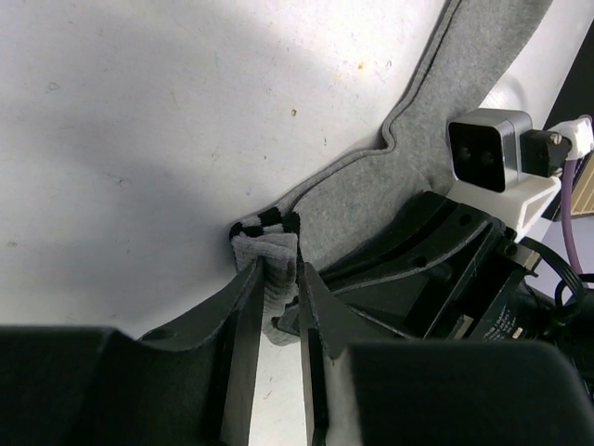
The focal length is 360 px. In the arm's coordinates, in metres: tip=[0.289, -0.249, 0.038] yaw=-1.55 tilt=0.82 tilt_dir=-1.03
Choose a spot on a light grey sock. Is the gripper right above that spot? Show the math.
Light grey sock: pixel (345, 204)
Where the gripper would land: (275, 264)
Offset right in the picture ≈ 0.059 m
Offset up in the picture ≈ 0.004 m
Picture right, in the arm's axes = (cos(yaw), sin(yaw)) = (cos(-1.55), sin(-1.55)) = (0.021, -1.000)
Picture up, in the arm's axes = (-sin(yaw), cos(yaw)) = (1.000, 0.021)
Move = offset right · picture right + offset up · picture up = 0.059 · (0.021, -1.000) + 0.004 · (1.000, 0.021) = (0.005, -0.059) m
New position = tip + move = (0.289, -0.249) + (0.005, -0.059) = (0.294, -0.308) m
Length of the move = √(0.005² + (-0.059)²) = 0.059 m
Lined up (within 0.02 m)? 0.059 ≥ 0.02, so no
